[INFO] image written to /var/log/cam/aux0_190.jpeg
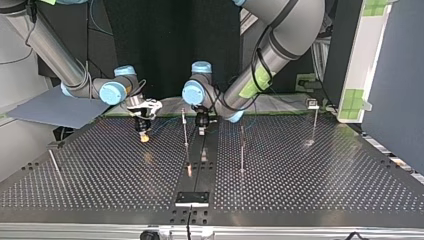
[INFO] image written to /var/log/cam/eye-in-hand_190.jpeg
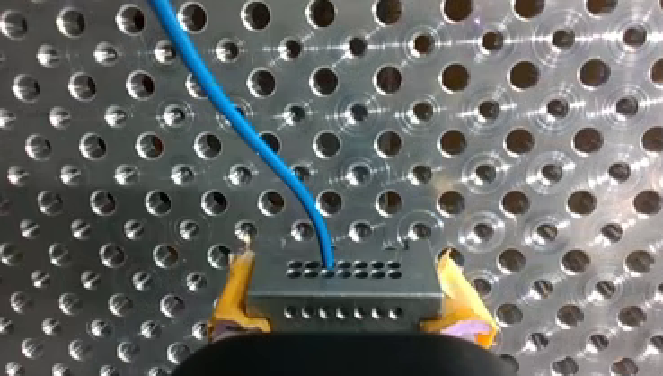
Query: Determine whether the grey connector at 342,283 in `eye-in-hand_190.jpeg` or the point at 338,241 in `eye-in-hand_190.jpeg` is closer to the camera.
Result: grey connector at 342,283 in `eye-in-hand_190.jpeg`
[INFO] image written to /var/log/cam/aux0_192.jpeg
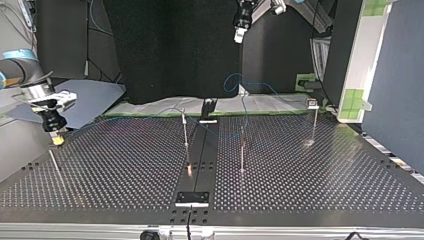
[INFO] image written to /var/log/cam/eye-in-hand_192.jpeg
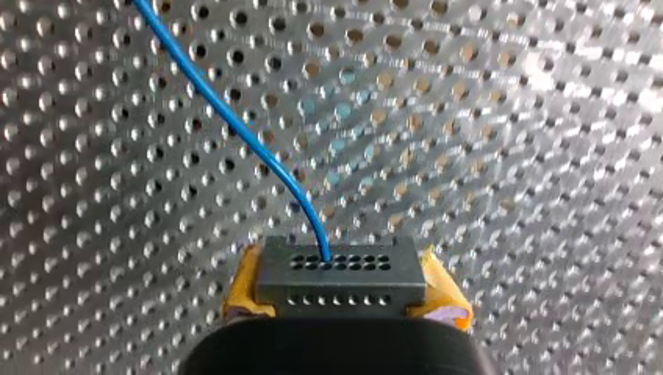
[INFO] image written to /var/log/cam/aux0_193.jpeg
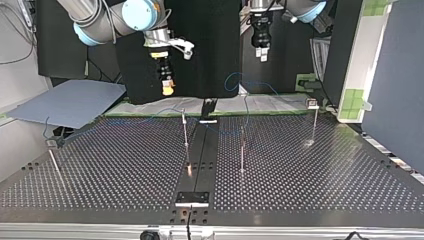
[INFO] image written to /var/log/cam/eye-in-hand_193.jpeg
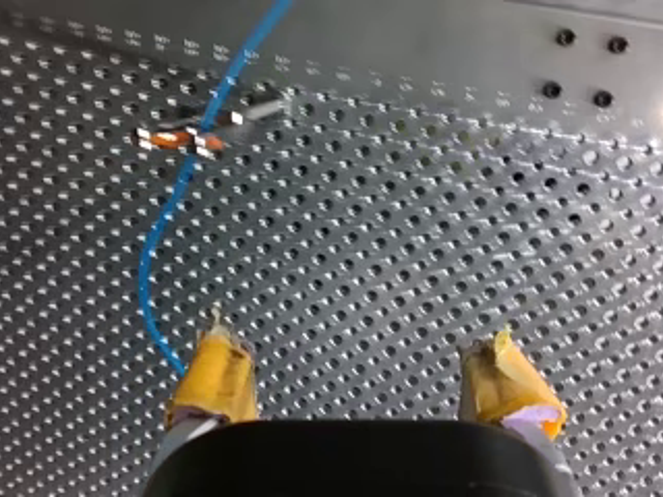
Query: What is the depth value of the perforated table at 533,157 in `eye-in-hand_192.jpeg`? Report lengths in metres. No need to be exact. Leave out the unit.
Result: 0.26
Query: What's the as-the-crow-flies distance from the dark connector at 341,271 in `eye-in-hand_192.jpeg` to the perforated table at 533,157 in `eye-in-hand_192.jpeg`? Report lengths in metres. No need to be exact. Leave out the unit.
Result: 0.19
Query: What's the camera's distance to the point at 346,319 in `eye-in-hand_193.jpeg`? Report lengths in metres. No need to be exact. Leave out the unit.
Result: 0.45
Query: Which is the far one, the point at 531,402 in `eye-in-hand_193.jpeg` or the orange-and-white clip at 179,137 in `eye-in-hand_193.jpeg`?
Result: orange-and-white clip at 179,137 in `eye-in-hand_193.jpeg`
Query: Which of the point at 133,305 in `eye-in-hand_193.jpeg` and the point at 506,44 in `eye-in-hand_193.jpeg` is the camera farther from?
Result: point at 133,305 in `eye-in-hand_193.jpeg`
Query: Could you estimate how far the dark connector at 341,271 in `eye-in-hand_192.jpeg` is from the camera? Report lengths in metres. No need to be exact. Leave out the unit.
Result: 0.12
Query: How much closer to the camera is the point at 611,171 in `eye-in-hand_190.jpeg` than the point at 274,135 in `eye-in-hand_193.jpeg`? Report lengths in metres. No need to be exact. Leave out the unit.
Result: 0.25
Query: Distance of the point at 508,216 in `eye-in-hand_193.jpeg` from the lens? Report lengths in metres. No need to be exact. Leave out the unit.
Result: 0.41
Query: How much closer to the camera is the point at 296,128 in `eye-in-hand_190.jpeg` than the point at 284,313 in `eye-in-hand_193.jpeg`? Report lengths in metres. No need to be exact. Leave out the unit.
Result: 0.28
